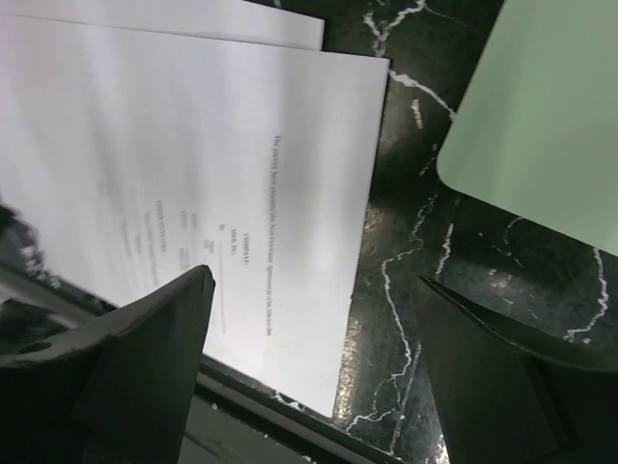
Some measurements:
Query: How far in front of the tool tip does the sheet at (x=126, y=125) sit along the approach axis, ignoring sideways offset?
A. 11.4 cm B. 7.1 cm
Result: A. 11.4 cm
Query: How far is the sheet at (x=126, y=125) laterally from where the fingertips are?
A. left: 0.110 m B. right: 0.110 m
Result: A. left: 0.110 m
